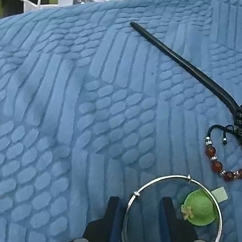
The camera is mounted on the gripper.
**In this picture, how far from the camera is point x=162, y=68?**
~18.7 centimeters.

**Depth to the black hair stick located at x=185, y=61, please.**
~19.3 centimeters.

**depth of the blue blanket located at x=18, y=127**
~13.1 centimeters.

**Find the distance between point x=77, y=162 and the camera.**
~12.9 centimeters.

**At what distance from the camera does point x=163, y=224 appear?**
~9.5 centimeters.

